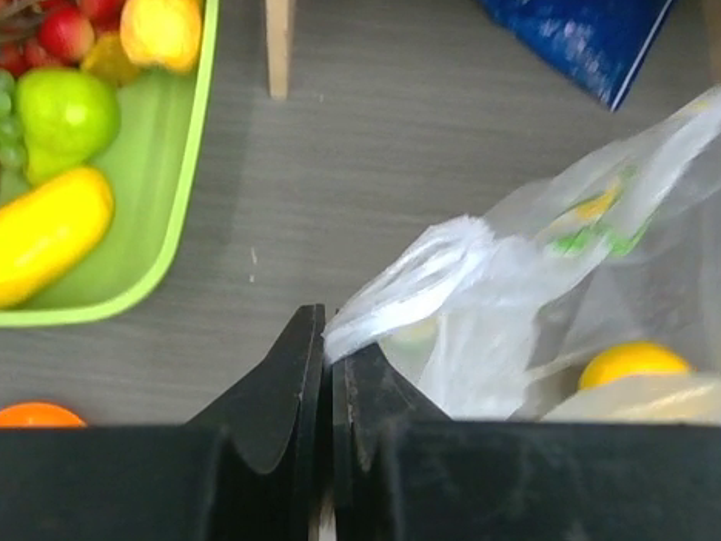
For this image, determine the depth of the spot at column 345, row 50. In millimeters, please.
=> It's about 558 mm away.
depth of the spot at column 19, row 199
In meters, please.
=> The depth is 0.440 m.
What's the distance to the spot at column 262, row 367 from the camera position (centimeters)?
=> About 10.8 cm.
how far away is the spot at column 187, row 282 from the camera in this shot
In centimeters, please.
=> The camera is 49.0 cm from the spot at column 187, row 282.
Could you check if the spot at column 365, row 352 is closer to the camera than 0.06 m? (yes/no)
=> no
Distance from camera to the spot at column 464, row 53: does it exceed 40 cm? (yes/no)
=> yes
